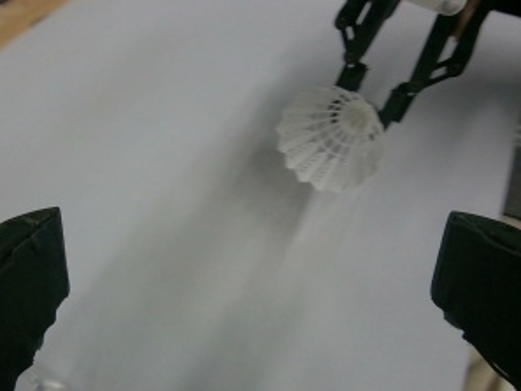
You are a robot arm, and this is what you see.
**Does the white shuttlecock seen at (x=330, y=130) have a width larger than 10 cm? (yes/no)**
no

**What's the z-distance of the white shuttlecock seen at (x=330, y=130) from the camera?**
25.5 cm

